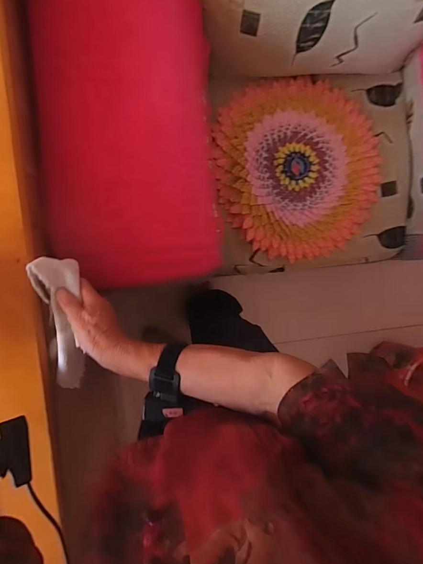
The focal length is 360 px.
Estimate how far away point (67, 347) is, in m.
0.473
